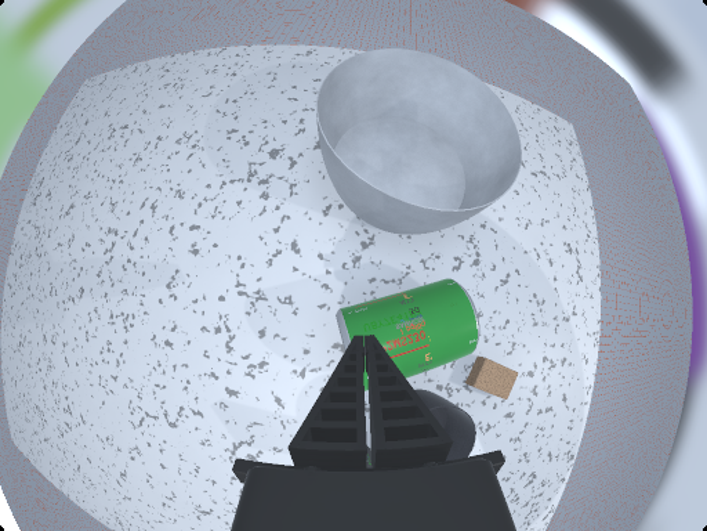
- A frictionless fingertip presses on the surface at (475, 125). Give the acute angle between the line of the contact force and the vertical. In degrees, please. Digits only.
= 83
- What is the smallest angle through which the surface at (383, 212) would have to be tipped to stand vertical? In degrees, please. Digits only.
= 4
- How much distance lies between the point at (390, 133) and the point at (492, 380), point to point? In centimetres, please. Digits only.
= 30.7
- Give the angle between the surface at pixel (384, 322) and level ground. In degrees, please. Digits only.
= 29
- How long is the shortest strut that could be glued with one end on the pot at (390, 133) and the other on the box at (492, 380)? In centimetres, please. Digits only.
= 14.0
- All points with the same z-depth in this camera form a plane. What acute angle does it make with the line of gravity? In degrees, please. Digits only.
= 78
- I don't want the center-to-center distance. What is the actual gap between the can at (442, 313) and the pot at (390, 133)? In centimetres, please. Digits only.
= 4.5
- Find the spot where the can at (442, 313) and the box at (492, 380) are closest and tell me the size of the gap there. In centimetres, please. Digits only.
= 3.6
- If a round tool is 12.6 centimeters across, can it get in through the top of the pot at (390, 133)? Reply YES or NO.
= YES
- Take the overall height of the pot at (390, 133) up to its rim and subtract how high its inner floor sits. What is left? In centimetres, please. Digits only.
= 10.0
